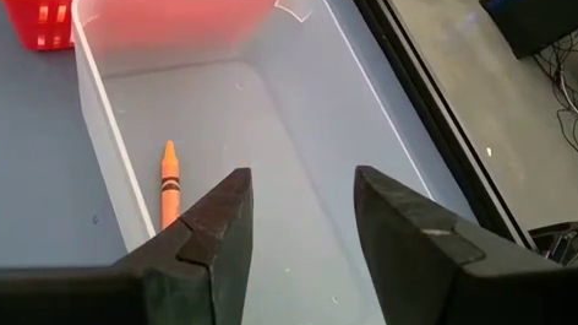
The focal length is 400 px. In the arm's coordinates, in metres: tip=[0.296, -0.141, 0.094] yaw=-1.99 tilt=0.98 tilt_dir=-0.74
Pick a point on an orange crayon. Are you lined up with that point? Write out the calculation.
Orange crayon: pixel (169, 167)
Spot straight below the gripper: (196, 264)
Offset right in the image: about -0.021 m
Offset up in the image: about 0.041 m
Image right, in the arm's axes = (cos(yaw), sin(yaw)) = (cos(-1.99), sin(-1.99)) = (-0.407, -0.913)
Image up, in the arm's axes = (-sin(yaw), cos(yaw)) = (0.913, -0.407)
Move = offset right * image right + offset up * image up = -0.021 * (-0.407, -0.913) + 0.041 * (0.913, -0.407) = (0.046, 0.002) m
Goal = tip + move = (0.296, -0.141) + (0.046, 0.002) = (0.342, -0.139) m
Distance to move = sqrt(0.046^2 + 0.002^2) = 0.046 m
Lined up (within 0.02 m)? 0.046 >= 0.02, so no
